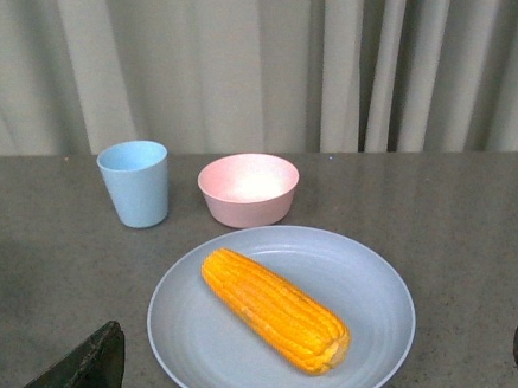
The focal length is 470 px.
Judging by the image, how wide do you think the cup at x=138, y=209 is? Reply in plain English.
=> Probably around 64 millimeters.
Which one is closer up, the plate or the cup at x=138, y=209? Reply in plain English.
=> Should be the plate.
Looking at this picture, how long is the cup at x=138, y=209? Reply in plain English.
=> My estimate is 103 millimeters.
